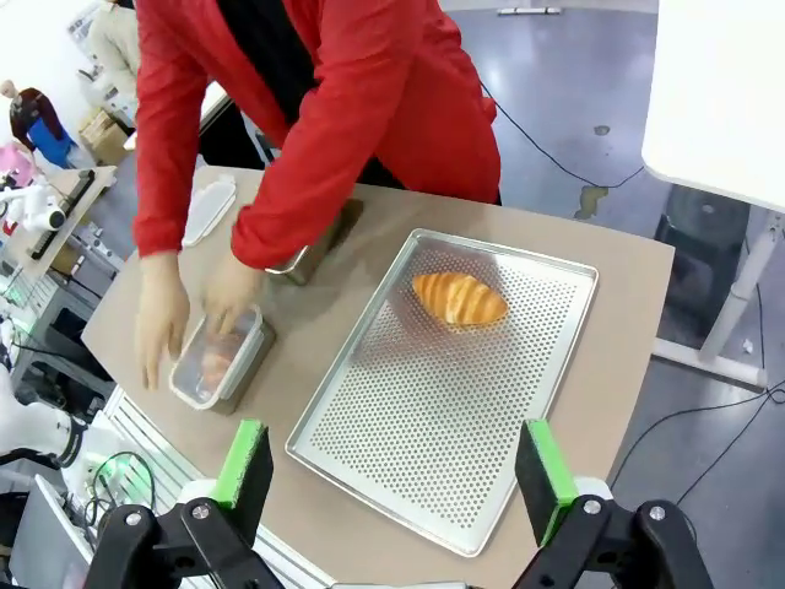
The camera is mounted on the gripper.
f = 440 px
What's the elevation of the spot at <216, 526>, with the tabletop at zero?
17.9 in
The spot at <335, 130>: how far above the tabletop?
10.7 in
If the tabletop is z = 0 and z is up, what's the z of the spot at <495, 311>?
1.1 in
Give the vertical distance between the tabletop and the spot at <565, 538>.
17.0 in
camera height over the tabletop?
21.0 in
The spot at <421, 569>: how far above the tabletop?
0.0 in
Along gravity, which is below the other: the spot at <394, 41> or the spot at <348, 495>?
The spot at <348, 495>
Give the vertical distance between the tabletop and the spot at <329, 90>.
12.3 in
